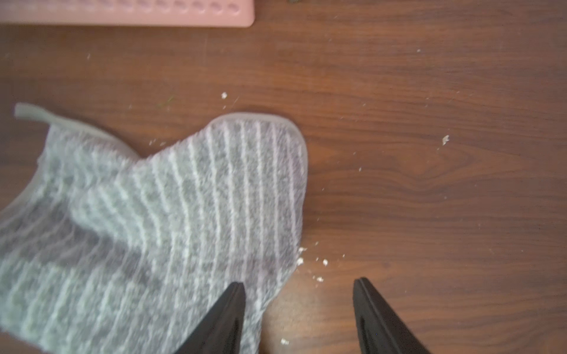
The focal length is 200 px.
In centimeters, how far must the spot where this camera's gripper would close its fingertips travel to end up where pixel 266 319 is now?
11.4

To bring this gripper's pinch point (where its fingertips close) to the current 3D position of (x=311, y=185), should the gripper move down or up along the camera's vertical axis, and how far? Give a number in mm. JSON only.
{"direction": "up", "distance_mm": 43}

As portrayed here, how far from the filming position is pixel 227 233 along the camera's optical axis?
0.161 meters

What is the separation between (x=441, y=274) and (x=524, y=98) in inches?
7.51

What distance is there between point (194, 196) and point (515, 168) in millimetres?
304

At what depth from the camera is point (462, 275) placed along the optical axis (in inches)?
7.42

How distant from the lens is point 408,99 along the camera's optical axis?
7.90 inches

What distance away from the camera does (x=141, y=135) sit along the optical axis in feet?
0.614

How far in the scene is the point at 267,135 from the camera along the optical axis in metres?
0.159

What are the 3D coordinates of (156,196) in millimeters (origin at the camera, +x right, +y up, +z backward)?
(-103, -13, -152)

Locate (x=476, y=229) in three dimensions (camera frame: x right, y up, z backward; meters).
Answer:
(0.180, -0.046, -0.192)

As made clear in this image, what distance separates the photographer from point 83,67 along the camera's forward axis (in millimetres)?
192

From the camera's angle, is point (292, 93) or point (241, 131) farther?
point (292, 93)

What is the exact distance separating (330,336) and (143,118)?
25.8 cm

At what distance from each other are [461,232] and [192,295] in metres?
0.248

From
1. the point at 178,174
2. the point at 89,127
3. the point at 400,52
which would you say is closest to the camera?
the point at 178,174

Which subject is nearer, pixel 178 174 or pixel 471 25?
pixel 178 174

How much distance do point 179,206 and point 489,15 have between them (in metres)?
0.357

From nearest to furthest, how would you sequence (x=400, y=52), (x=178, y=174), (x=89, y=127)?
(x=178, y=174) → (x=89, y=127) → (x=400, y=52)

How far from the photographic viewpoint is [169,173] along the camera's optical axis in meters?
0.151

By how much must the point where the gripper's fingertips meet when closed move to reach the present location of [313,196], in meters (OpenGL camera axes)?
(0.022, 0.034, -0.095)

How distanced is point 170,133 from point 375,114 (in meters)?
0.200

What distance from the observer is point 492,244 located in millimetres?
191

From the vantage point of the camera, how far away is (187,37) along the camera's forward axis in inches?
7.76

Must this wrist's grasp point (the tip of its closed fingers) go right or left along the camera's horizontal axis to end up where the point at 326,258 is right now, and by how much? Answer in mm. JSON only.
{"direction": "right", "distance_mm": 34}

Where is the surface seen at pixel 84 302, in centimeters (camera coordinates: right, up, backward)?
(-14.8, -8.3, -14.2)

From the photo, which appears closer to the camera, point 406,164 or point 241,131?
point 241,131
